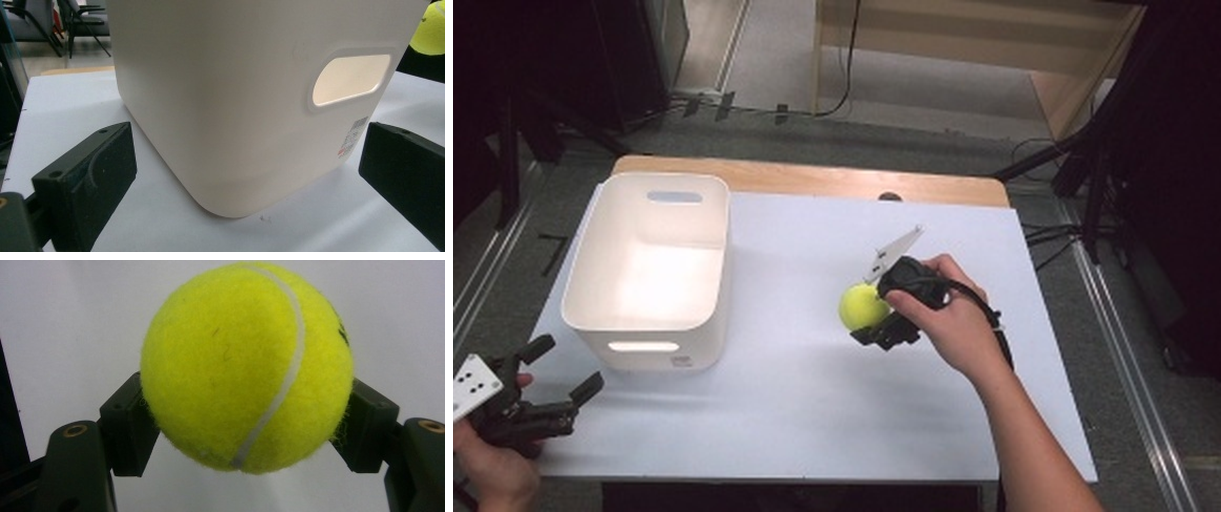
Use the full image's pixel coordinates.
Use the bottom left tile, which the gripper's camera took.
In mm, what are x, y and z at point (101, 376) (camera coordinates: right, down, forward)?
(-113, -9, 213)

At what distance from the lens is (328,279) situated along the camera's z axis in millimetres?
226

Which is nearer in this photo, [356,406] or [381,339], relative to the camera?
[356,406]

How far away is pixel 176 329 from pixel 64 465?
0.146ft

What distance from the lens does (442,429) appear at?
0.219 feet

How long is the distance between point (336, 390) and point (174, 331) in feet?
0.15

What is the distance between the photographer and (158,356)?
62 mm

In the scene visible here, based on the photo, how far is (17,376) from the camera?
215 mm

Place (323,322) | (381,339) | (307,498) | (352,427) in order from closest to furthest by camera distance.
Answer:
(323,322)
(352,427)
(307,498)
(381,339)

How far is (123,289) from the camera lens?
0.751 feet

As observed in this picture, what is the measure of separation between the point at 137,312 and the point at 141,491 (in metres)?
0.17

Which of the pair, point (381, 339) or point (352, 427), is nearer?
point (352, 427)

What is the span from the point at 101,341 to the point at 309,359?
0.22m

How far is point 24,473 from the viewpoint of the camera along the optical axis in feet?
0.20

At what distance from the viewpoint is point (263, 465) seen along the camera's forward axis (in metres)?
0.06

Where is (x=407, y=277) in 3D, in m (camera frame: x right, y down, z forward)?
(0.183, -0.107, 0.224)

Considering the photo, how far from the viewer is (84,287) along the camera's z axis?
0.756 feet
